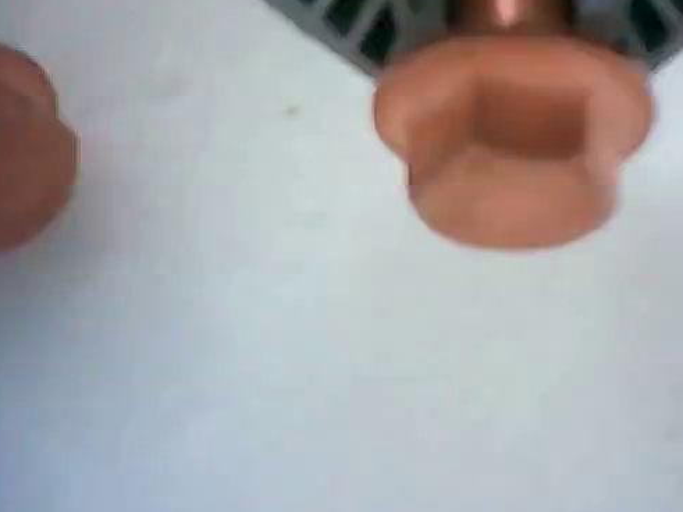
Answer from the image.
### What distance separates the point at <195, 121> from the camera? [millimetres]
roughly 141 millimetres

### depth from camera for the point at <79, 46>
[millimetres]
roughly 134 millimetres

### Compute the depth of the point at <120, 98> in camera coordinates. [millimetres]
roughly 138 millimetres

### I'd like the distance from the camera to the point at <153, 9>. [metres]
roughly 0.132 metres

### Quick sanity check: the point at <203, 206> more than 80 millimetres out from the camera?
yes

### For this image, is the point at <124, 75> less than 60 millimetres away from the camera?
no

